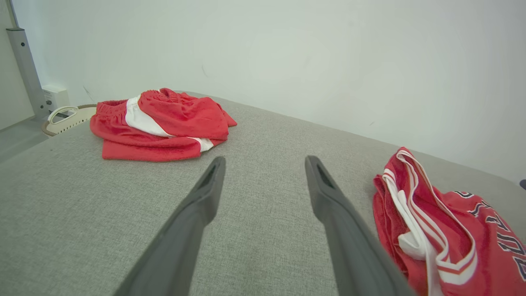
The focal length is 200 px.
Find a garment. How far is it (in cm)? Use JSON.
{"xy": [163, 126], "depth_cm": 24.9}
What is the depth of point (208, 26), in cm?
56.4
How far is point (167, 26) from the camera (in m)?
0.579
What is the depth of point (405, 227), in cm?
20.0
